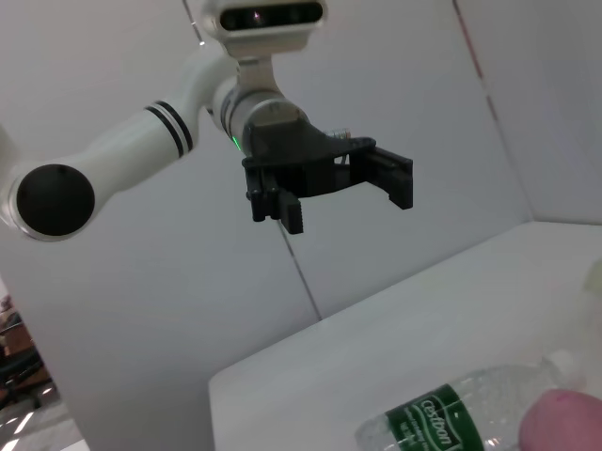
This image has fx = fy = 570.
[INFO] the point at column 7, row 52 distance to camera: 78 cm
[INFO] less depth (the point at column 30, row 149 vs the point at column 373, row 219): The point at column 30, row 149
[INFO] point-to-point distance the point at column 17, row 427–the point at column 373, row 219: 298 cm
